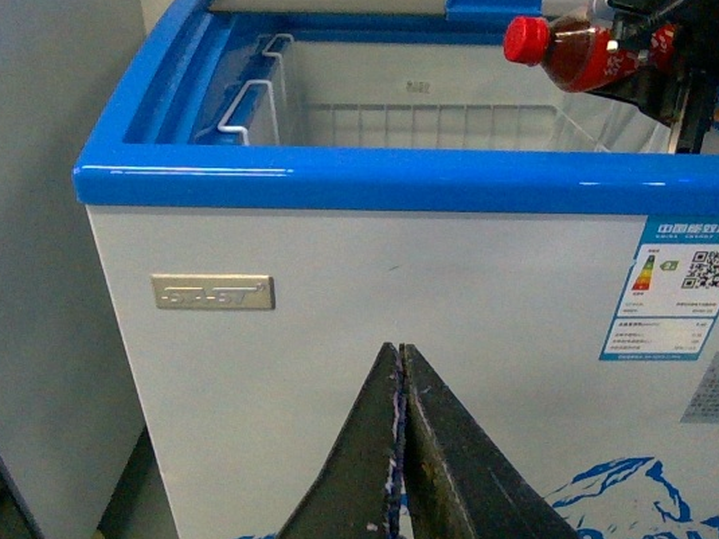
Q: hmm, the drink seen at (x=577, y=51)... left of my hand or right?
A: Right
